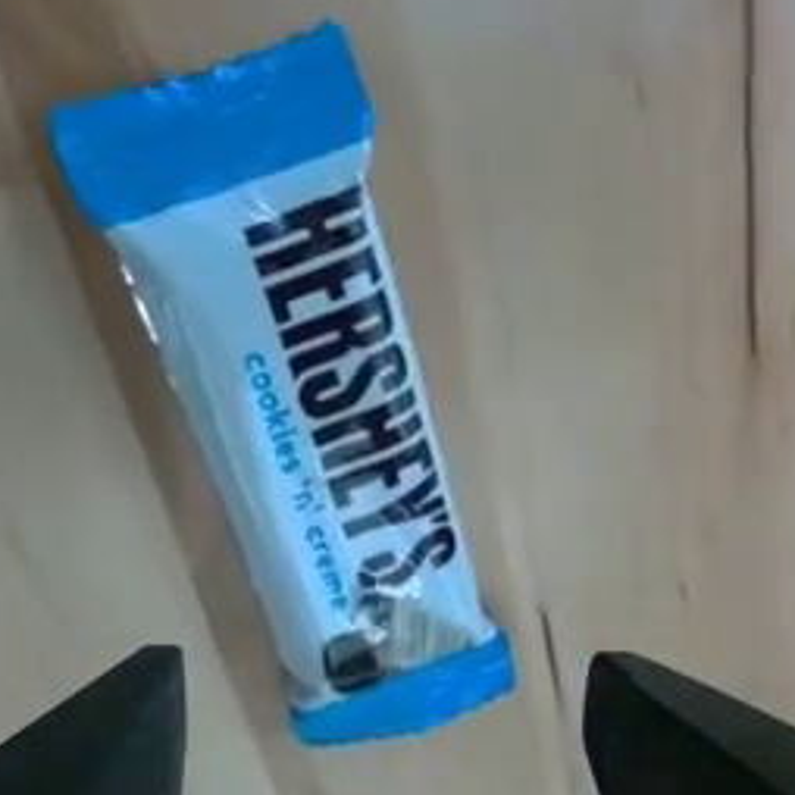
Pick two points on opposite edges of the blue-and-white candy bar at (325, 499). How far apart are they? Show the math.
Real size ≈ 9.1 cm
Endpoints: (197, 73), (395, 733)
Size in pixels = √((395 − 197)² + (733 − 73)²) = 689 px
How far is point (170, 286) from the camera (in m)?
0.112
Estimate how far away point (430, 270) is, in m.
0.124
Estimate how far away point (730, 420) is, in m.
0.141
